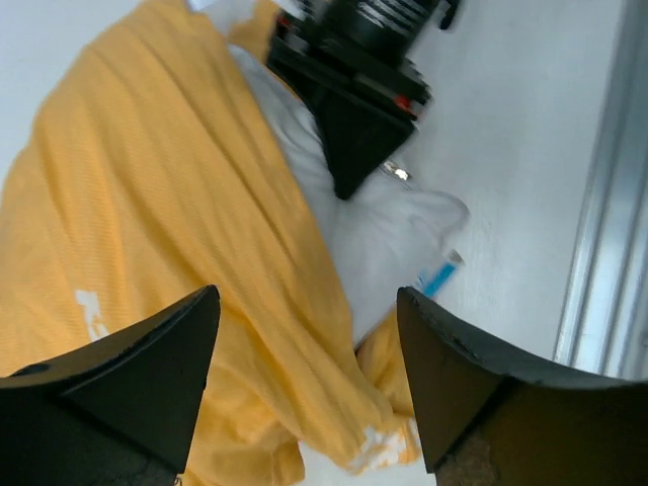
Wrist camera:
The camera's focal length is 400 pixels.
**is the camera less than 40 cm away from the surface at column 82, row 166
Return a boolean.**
true

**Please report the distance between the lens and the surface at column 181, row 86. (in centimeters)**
26.1 cm

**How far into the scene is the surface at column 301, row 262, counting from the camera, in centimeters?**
26.8 cm

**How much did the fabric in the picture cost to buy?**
The photo doesn't show what the fabric cost, so I can't tell.

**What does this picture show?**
A crumpled yellow-orange cloth and some white material lie on a pale surface, with a black mechanical device over them at the top and two dark gripper fingers in the foreground.

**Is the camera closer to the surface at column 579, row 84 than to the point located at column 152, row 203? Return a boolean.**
false

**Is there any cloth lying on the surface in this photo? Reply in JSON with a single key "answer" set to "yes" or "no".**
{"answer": "yes"}

